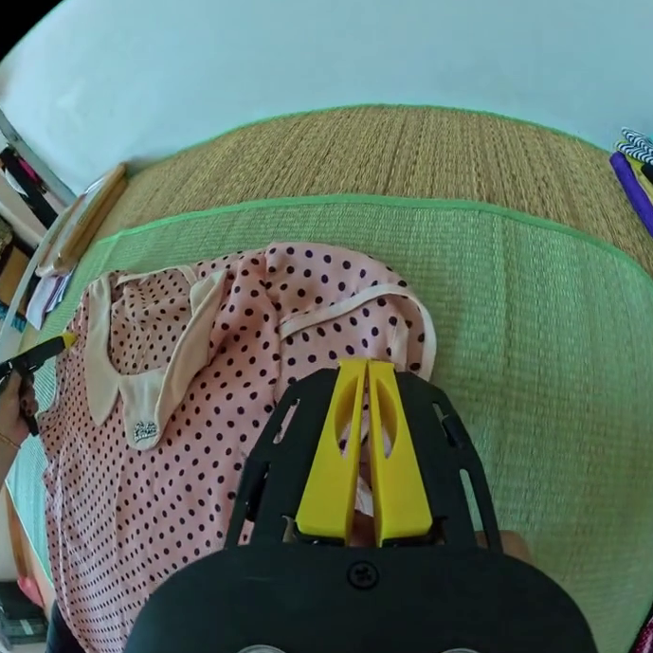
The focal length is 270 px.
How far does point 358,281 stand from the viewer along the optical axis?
0.910ft

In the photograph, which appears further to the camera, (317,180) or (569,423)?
(317,180)

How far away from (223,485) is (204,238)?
1.370 ft

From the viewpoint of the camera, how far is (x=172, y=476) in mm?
279

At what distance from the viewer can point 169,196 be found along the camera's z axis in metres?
0.638

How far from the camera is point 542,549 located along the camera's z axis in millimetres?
141

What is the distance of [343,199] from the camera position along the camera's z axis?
39.5 cm

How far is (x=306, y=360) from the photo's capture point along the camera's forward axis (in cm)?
27.8

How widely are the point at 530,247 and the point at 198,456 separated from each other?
1.604 feet

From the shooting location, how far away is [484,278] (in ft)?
0.902

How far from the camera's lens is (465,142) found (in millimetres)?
395

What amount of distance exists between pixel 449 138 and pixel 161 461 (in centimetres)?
70.1

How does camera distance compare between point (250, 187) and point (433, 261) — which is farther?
point (250, 187)

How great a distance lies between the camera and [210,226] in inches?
18.95

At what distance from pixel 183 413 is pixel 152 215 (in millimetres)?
601

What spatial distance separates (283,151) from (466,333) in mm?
535

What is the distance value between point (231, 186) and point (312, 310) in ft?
1.377

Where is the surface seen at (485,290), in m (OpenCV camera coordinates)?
(0.178, -0.046, 0.269)

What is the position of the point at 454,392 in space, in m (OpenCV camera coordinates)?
(0.125, 0.063, 0.235)

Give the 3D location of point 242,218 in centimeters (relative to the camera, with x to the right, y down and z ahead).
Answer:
(-15.2, -19.4, 45.6)

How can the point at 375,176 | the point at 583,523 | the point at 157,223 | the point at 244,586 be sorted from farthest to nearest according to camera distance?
the point at 157,223
the point at 375,176
the point at 583,523
the point at 244,586

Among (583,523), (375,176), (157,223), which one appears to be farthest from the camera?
(157,223)

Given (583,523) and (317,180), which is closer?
(583,523)
